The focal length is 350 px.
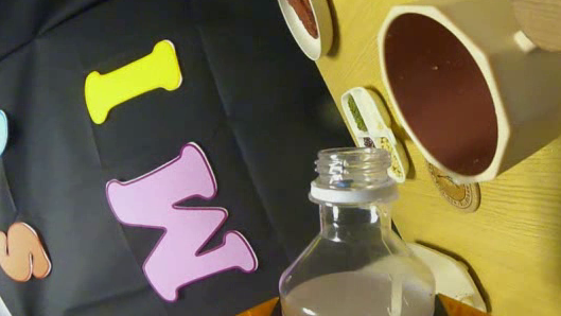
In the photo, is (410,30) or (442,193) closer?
(410,30)

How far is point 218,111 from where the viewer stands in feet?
2.628

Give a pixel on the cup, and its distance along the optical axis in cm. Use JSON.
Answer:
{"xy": [497, 77], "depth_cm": 9.8}

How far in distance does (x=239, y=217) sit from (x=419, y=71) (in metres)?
0.647

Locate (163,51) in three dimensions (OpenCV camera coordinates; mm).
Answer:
(-318, -310, 836)

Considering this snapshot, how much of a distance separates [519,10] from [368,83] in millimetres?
430

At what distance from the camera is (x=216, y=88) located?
0.810 metres

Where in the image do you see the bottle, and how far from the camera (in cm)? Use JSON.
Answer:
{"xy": [358, 300], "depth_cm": 10.2}

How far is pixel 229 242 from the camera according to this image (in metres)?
0.761

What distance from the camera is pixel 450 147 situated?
0.171 meters

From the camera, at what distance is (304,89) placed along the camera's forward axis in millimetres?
796

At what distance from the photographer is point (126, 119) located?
81.8cm

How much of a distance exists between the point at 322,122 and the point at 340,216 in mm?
682

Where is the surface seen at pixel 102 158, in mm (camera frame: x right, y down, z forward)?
(-464, 1, 812)

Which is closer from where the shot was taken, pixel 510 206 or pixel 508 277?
pixel 510 206

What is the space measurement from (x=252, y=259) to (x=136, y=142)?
1.381 feet

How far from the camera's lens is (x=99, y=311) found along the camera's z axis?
77.1 cm

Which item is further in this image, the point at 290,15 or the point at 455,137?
the point at 290,15

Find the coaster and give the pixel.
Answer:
(301, 6)

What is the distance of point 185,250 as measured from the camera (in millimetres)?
766
